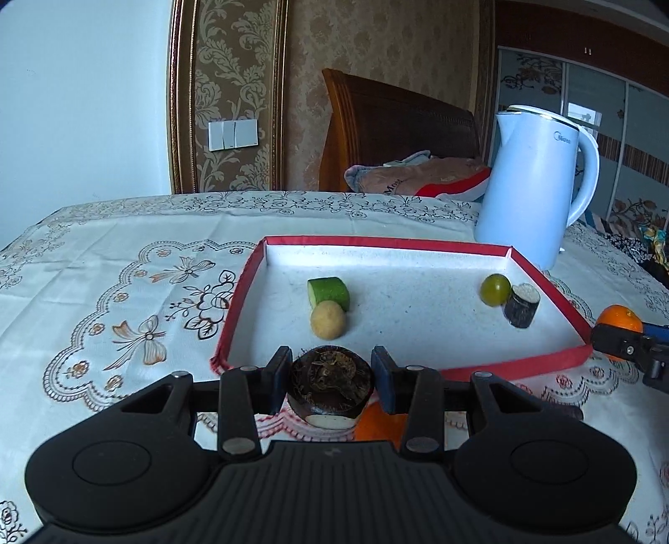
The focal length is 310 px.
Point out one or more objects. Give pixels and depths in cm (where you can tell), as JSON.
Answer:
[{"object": "tan round fruit", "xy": [328, 321], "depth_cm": 23.9}, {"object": "red tray", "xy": [234, 309], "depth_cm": 23.2}, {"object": "green grape", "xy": [495, 289], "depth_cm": 28.5}, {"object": "lace tablecloth", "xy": [125, 293]}, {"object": "dark brown water chestnut", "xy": [330, 383]}, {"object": "wooden chair", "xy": [397, 129], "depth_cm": 137.2}]

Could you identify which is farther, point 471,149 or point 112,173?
point 471,149

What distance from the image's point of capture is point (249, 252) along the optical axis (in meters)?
0.377

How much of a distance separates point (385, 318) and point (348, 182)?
3.144 feet

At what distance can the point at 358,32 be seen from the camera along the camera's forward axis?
1.081 m

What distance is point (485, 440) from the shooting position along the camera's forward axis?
57 millimetres

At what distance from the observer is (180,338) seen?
0.778ft

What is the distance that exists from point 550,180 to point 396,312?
303mm

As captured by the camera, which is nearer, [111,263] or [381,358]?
[381,358]

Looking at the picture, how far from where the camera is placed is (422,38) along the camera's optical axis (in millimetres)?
1418

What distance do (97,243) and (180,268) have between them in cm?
19.5

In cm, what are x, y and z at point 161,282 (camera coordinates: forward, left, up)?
(30.7, 18.5, -0.4)

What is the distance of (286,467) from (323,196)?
1.891 ft

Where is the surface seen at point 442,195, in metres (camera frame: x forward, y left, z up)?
(1.114, -0.424, 0.316)

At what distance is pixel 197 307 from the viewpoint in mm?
275

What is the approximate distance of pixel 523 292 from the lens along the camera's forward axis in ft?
0.872

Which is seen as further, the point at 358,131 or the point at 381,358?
the point at 358,131

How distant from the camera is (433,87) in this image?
1.702 meters
